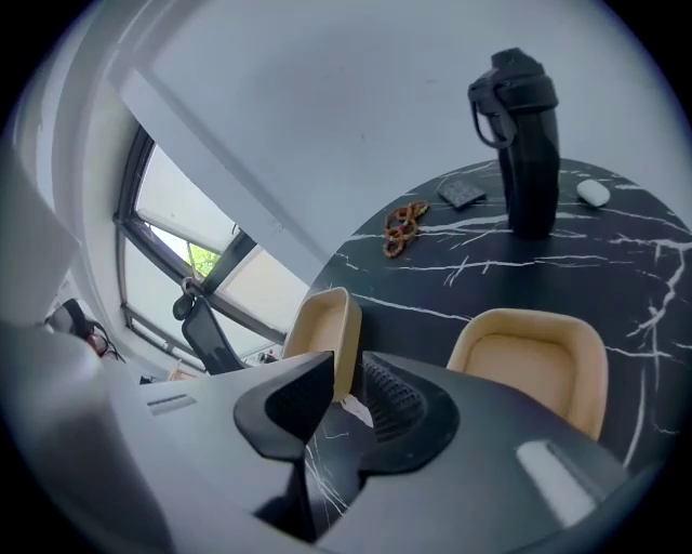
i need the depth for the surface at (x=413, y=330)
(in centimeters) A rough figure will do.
About 19 centimeters.

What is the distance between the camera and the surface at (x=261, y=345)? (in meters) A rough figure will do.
Around 1.42 meters.

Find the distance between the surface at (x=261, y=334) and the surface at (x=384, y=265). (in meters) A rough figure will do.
About 1.36 meters, straight-line.

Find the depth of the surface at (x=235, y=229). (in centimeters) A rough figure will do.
104 centimeters from the camera.

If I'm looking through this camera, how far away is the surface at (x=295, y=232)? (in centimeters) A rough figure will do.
Estimated at 47 centimeters.

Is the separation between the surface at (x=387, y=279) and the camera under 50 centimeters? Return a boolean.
True

